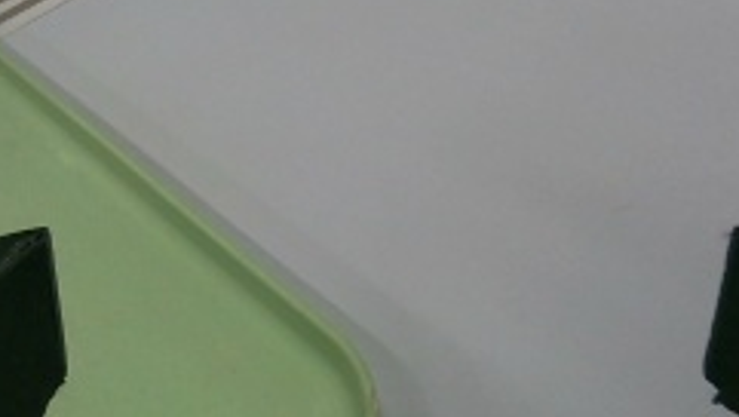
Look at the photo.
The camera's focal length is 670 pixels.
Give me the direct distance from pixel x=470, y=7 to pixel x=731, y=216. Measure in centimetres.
It's about 14.6 cm.
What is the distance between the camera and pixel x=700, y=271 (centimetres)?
It's about 19.7 cm away.
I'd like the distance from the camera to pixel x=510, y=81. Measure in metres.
About 0.263 m from the camera.
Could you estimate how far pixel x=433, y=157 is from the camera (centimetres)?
Roughly 23.9 cm.
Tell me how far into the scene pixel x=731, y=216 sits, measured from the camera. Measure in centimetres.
20.8 cm, roughly.
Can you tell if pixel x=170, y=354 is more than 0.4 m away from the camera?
No.
